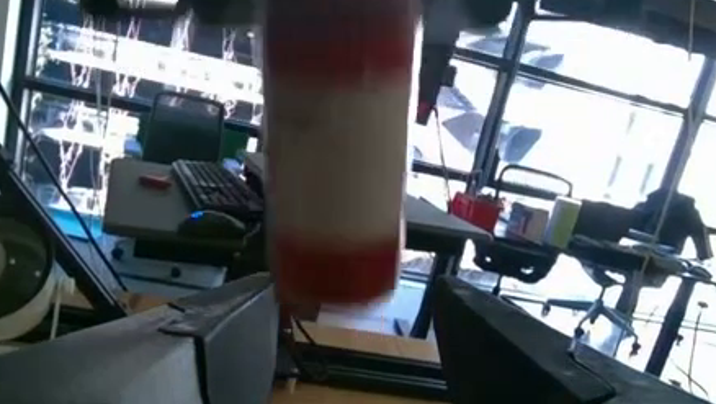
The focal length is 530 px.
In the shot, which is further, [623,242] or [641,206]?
[641,206]

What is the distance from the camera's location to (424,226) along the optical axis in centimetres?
111.9

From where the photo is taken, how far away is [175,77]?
316.4 centimetres

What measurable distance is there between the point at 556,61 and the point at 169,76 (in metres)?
2.46

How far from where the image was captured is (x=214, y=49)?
3.17m

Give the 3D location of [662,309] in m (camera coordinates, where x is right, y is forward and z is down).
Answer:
(1.775, 3.251, 0.633)

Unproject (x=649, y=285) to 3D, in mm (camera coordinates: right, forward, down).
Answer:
(1936, 3702, 557)

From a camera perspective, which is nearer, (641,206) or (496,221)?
(496,221)

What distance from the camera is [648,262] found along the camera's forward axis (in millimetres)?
2529

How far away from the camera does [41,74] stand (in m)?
3.03

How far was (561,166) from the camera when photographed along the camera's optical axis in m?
3.68

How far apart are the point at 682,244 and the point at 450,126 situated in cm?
153.4

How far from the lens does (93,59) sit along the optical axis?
306.9 cm

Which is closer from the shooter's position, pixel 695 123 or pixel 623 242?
pixel 623 242

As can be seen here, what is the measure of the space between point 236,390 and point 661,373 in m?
3.62

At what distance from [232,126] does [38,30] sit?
1270mm

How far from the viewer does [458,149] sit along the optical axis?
359.4cm

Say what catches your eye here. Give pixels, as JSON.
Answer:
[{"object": "blurred bottle", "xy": [334, 123]}]
